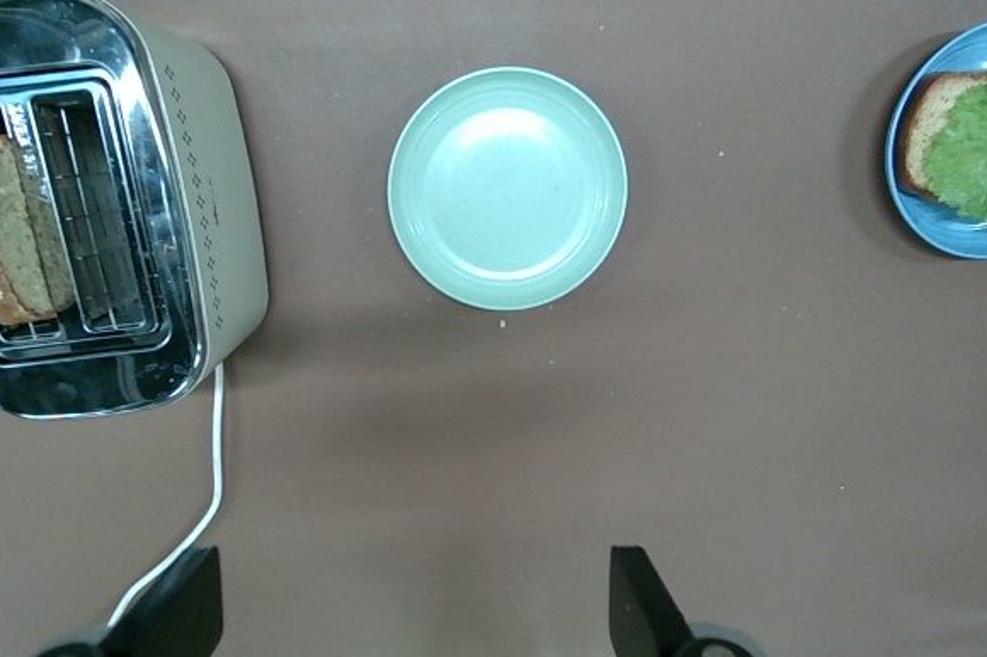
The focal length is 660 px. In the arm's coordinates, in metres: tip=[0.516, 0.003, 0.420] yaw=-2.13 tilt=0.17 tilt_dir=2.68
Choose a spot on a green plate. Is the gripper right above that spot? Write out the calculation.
Green plate: pixel (507, 188)
Where the gripper would land: (438, 261)
Offset right in the image ~ 0.060 m
Offset up in the image ~ 0.060 m
Image right, in the arm's axes = (cos(yaw), sin(yaw)) = (cos(-2.13), sin(-2.13)) = (-0.531, -0.848)
Image up, in the arm's axes = (-sin(yaw), cos(yaw)) = (0.848, -0.531)
Move = offset right * image right + offset up * image up = 0.060 * (-0.531, -0.848) + 0.060 * (0.848, -0.531) = (0.019, -0.083) m
New position = tip + move = (0.516, 0.003) + (0.019, -0.083) = (0.535, -0.080) m
Distance to move = sqrt(0.019**2 + (-0.083)**2) = 0.085 m
Lined up (within 0.02 m)? 0.085 >= 0.02, so no
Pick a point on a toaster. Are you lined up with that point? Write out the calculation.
Toaster: pixel (79, 203)
Where the gripper would land: (438, 261)
Offset right in the image ~ -0.217 m
Offset up in the image ~ 0.070 m
Image right, in the arm's axes = (cos(yaw), sin(yaw)) = (cos(-2.13), sin(-2.13)) = (-0.531, -0.848)
Image up, in the arm's axes = (-sin(yaw), cos(yaw)) = (0.848, -0.531)
Move = offset right * image right + offset up * image up = -0.217 * (-0.531, -0.848) + 0.070 * (0.848, -0.531) = (0.175, 0.147) m
New position = tip + move = (0.516, 0.003) + (0.175, 0.147) = (0.691, 0.150) m
Distance to move = sqrt(0.175**2 + 0.147**2) = 0.229 m
Lined up (within 0.02 m)? 0.229 >= 0.02, so no
